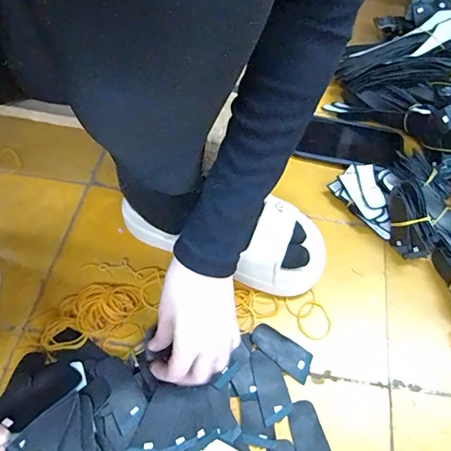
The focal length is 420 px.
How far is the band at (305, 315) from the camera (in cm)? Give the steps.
Edges: (313, 301), (313, 340)
True size ~ 4.5 cm
Apparent size = 340 - 301 = 39 px
Depth = focal length * true size / apparent size = 420 * 4.5 / 39 = 48.5 cm
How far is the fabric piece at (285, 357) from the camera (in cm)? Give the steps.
Edges: (252, 330), (309, 371)
True size ~ 7.8 cm
Apparent size = sqrt((309 - 252)**2 + (371 - 330)**2) = 70 px
Depth = focal length * true size / apparent size = 420 * 7.8 / 70 = 46.8 cm
